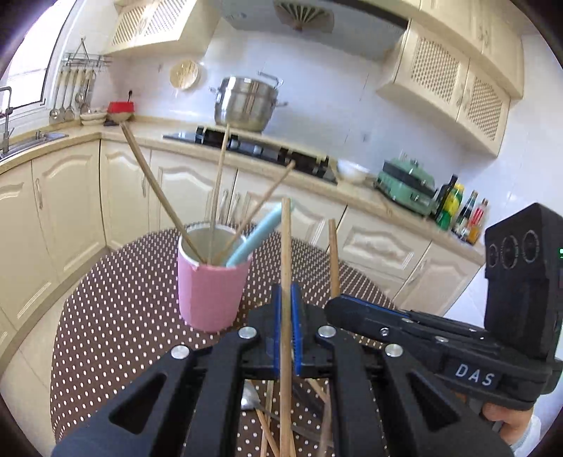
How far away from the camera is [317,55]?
35.46 inches

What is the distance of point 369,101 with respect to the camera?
97.8 cm

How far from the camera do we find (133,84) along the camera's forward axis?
1.035 meters

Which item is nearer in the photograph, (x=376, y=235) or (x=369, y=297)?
(x=369, y=297)

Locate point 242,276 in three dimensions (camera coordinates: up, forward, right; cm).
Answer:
(-4.2, 21.2, -4.0)

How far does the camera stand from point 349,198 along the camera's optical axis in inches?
28.14

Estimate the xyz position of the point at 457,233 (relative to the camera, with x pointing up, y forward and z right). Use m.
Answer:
(0.002, 0.811, 0.867)

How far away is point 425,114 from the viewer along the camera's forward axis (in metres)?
0.854

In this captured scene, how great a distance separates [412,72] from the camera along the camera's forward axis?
62.1cm

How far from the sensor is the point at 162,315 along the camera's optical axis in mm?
230

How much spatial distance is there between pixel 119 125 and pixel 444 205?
1810mm

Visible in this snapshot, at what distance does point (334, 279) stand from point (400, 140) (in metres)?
1.273

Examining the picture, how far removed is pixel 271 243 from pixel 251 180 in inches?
13.97

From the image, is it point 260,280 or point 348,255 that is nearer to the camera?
point 260,280

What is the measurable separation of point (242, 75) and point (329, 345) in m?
1.390

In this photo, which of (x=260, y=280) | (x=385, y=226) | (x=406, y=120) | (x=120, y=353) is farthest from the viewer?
(x=406, y=120)

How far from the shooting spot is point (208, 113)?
3.759 ft
